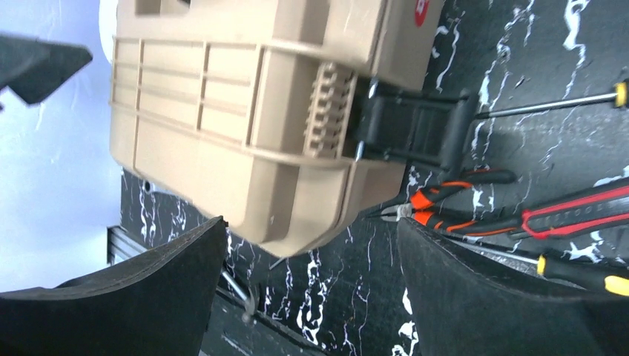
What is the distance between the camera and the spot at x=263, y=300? 493 mm.
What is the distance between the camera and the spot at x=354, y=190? 195 mm.
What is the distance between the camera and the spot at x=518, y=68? 282 mm.
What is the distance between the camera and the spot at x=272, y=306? 482 mm.
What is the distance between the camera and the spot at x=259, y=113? 169 mm.
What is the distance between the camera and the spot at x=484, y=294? 71 mm.
